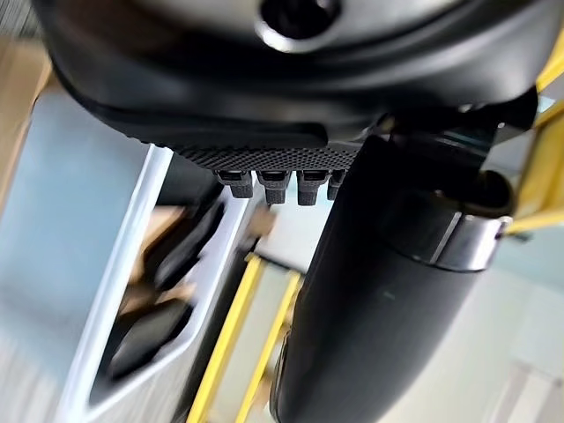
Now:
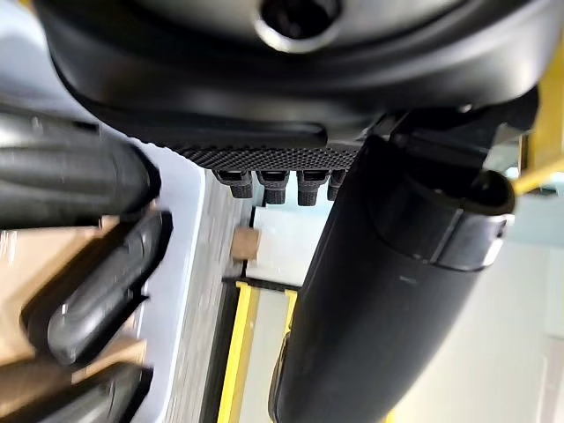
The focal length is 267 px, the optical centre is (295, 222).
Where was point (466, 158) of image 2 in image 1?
on the gripper
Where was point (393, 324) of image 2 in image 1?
on the gripper
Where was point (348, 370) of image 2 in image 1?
on the gripper
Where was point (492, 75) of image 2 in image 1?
on the gripper
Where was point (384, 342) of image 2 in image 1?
on the gripper
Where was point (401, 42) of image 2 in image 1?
on the gripper
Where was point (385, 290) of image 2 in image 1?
on the gripper
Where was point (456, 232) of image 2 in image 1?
on the gripper
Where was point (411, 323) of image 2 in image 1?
on the gripper
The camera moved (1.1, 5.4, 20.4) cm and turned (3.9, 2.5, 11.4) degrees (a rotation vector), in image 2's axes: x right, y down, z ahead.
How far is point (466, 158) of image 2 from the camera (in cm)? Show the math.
In image 1: it moves with the camera, so can't triangulate
Estimated depth ≈ 5.4 cm
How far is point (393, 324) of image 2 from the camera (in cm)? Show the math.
In image 1: it moves with the camera, so can't triangulate
Estimated depth ≈ 6.6 cm
